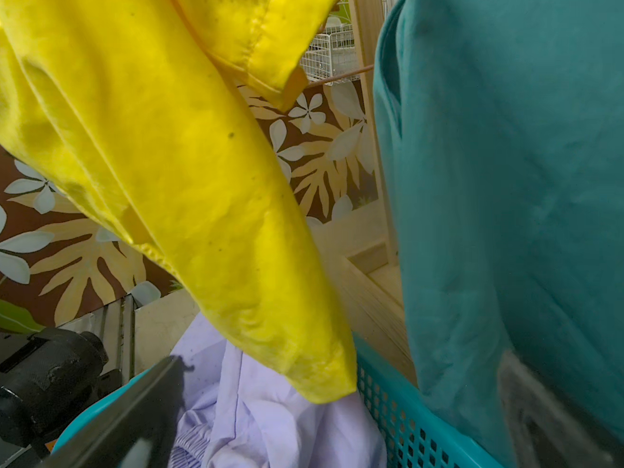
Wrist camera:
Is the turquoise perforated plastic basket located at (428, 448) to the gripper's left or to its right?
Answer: right
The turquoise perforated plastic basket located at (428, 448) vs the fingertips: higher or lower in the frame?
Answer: lower
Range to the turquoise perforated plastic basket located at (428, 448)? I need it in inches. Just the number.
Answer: 9.8
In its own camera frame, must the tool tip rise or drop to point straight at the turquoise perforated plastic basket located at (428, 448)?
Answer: down
